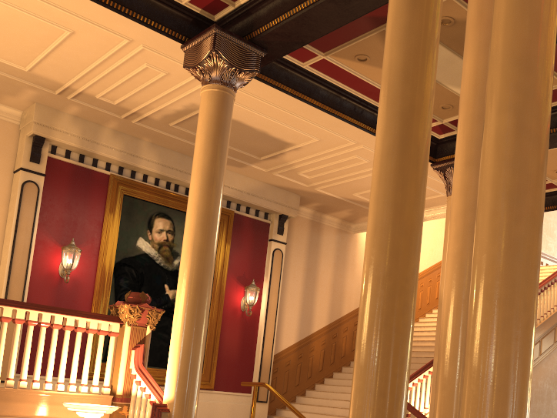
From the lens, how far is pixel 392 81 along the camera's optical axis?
435 cm

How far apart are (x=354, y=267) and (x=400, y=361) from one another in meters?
11.6

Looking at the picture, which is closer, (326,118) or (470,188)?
(470,188)

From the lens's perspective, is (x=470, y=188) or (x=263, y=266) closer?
(x=470, y=188)

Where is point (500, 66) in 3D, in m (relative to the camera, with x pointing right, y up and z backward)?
(1.18, 0.75, -3.69)

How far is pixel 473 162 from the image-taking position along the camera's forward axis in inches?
186

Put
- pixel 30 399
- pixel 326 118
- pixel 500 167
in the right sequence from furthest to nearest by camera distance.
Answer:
pixel 326 118
pixel 30 399
pixel 500 167

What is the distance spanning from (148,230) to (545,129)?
9270mm

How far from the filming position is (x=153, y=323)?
7.79 m

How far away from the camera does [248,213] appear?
44.3 ft

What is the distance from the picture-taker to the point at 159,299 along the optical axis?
39.2 feet

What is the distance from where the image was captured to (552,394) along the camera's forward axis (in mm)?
13321

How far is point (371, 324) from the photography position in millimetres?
3921

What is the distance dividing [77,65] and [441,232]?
1102 cm

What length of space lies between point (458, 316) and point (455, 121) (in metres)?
5.47

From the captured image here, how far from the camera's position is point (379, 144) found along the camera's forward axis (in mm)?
4288

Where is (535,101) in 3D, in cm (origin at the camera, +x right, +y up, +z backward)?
(134, 56, -357)

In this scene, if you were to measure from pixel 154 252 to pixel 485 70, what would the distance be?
821 centimetres

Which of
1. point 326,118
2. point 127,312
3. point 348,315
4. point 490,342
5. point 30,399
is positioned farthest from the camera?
point 348,315

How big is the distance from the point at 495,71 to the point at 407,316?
1.43 metres

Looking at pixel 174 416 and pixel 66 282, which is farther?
pixel 66 282

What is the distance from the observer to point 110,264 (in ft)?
37.6

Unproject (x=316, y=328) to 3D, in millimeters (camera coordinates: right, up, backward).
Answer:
(861, -2592, -14463)
